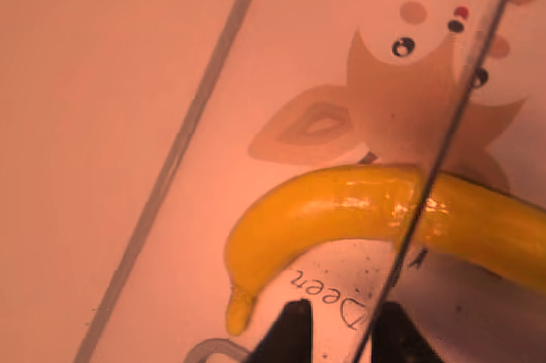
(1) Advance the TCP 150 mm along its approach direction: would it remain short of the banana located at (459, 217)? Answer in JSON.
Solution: {"answer": false}
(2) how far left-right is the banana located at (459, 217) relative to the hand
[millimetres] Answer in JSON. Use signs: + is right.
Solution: {"right_mm": 50}
